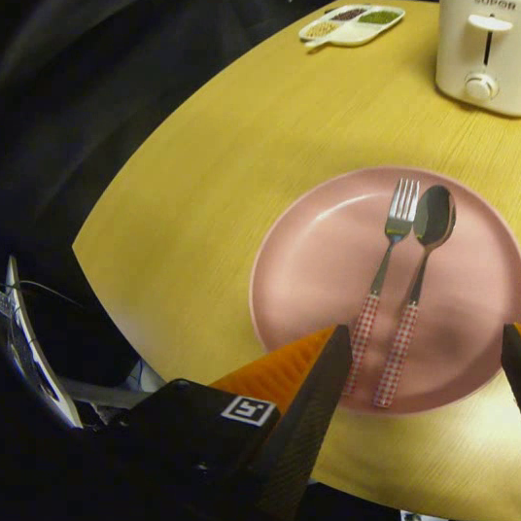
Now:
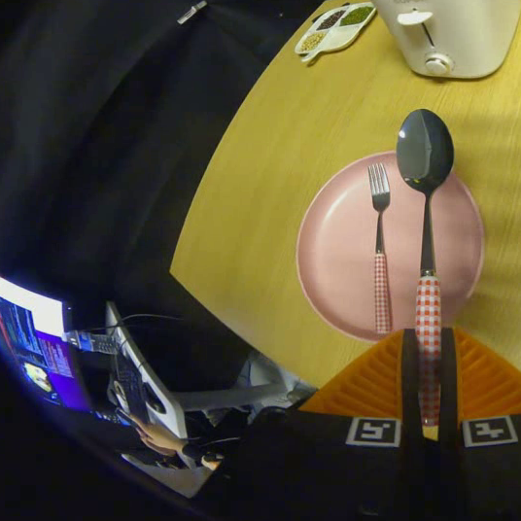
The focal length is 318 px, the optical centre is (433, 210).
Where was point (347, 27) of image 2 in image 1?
[366, 25]
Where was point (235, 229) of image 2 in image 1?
[162, 221]
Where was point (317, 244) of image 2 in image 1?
[274, 271]
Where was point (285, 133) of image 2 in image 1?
[259, 118]
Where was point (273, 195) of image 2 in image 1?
[222, 190]
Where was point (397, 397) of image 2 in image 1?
on the gripper
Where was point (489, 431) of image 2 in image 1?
on the gripper
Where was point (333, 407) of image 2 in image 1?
on the gripper
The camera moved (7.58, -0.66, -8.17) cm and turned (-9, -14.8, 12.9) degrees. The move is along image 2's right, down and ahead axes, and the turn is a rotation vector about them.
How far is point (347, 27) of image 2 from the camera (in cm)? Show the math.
In image 1: (366, 25)
Lens distortion: too large to triangulate
Estimated depth: about 49.9 cm
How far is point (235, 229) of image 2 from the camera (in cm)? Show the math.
In image 1: (162, 221)
Lens distortion: too large to triangulate
Estimated depth: about 40.5 cm
